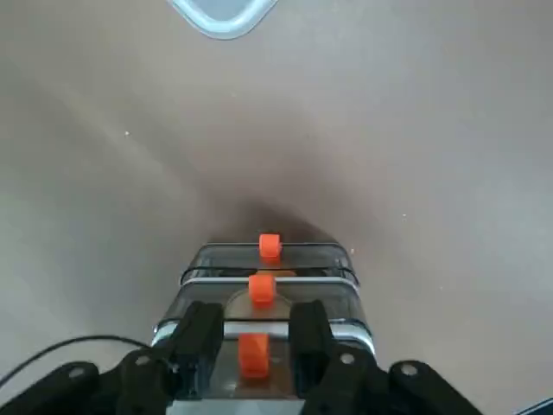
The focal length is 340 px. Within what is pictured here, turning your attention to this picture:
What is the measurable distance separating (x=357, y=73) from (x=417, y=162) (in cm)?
8.0

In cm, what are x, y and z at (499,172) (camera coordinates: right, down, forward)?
(16.7, -2.9, 25.1)

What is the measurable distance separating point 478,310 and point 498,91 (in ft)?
0.619

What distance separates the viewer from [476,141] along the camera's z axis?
0.244 meters

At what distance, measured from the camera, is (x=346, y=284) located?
229 millimetres

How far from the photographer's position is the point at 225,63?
23.4cm

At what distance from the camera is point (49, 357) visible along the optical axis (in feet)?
1.151

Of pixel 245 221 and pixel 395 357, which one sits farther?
pixel 395 357

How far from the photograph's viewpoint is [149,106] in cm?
24.8

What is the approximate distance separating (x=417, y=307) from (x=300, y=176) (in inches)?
6.41

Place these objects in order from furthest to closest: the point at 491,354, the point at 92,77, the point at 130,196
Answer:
1. the point at 491,354
2. the point at 130,196
3. the point at 92,77

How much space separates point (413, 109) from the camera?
0.238 m

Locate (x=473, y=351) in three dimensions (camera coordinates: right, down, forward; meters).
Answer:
(0.186, 0.134, 0.317)

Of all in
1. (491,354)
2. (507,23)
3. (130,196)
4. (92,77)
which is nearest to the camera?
(507,23)

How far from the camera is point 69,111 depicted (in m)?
0.253

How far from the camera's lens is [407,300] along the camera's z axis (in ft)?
0.982

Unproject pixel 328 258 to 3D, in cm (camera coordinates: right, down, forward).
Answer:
(3.8, 3.6, 25.5)

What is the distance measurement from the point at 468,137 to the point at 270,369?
21.0 centimetres

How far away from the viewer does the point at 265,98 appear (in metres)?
0.241

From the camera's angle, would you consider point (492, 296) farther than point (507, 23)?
Yes

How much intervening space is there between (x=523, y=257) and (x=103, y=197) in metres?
0.355

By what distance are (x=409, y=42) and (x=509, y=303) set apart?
239 millimetres
